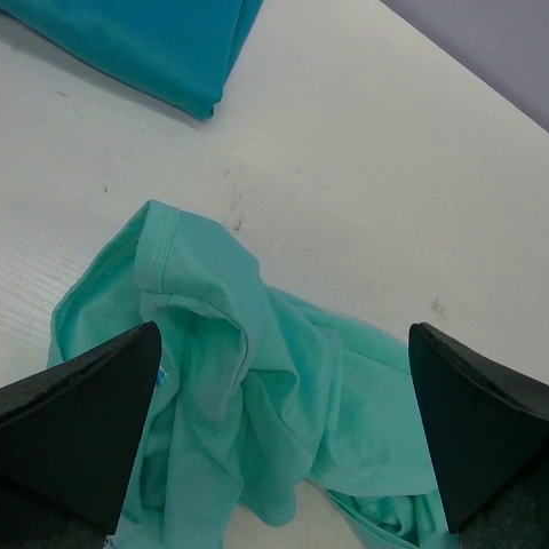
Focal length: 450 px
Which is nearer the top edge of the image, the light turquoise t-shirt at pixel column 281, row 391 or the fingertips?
The fingertips.
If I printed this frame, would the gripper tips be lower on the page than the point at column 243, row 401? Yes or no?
No.
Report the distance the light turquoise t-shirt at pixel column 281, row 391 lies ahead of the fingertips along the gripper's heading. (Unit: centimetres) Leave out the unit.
3.8
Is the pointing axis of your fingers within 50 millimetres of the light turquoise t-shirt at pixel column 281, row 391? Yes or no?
No.
